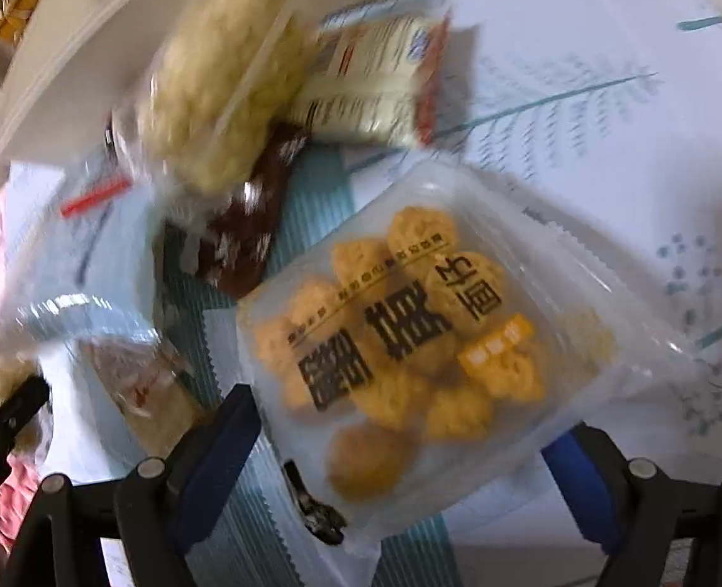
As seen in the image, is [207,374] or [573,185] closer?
[573,185]

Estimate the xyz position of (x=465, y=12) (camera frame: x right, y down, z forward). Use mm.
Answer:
(48, -138, 149)

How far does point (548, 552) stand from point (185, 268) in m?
0.22

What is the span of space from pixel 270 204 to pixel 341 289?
7.3 cm

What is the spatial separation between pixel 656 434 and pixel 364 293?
0.431 ft

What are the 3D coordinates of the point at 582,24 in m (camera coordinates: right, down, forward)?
(0.102, -0.129, 0.128)

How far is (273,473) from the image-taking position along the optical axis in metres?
0.17

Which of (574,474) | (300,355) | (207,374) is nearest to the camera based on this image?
(574,474)

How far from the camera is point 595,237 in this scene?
13.0 centimetres

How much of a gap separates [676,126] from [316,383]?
0.583ft

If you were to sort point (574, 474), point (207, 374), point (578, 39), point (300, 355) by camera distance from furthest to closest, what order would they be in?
point (207, 374)
point (578, 39)
point (300, 355)
point (574, 474)

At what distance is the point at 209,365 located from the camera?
186 mm

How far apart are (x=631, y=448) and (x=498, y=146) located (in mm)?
137

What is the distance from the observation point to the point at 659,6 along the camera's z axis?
11.1 centimetres

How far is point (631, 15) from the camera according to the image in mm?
118

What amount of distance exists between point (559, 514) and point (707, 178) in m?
0.16

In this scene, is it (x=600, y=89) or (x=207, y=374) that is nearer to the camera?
(x=600, y=89)

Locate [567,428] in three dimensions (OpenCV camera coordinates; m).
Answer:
(0.050, 0.034, 0.081)

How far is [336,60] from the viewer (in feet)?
0.50

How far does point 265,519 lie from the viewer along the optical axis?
175mm

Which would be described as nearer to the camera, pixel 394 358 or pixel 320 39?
pixel 394 358

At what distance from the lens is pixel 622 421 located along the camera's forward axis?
12.1 centimetres

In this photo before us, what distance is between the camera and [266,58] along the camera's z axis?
12.8 cm
